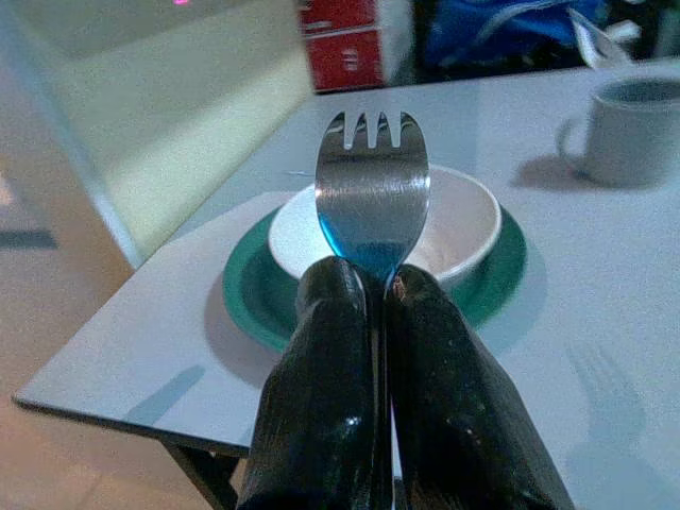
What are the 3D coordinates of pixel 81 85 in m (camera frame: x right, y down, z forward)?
(-0.238, -0.152, 0.392)

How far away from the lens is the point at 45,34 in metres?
0.361

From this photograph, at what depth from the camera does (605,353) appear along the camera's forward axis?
247 millimetres

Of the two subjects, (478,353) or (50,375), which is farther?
(50,375)

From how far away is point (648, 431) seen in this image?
8.20 inches

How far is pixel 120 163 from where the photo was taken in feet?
1.414

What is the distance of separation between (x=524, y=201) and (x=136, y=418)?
1.162ft

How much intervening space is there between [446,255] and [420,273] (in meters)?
0.215

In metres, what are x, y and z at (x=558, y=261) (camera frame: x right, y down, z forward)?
(0.161, 0.008, 0.315)

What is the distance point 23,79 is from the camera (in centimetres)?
34.6

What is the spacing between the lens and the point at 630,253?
30.9 cm

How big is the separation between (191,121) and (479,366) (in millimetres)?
542

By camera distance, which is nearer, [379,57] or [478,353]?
[478,353]

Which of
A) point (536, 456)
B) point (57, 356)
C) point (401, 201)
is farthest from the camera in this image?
point (57, 356)

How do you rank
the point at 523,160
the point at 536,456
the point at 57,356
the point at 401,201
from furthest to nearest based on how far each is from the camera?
the point at 523,160
the point at 57,356
the point at 401,201
the point at 536,456

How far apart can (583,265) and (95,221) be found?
0.424 m

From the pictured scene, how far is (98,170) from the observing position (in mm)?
408

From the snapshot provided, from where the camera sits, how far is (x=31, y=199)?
364 millimetres

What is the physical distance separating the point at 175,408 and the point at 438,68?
82.7 centimetres

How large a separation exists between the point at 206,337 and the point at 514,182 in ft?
1.038

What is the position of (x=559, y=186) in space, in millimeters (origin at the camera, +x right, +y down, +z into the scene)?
(204, -60, 398)

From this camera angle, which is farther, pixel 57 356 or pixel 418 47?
pixel 418 47

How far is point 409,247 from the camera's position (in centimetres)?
10.4
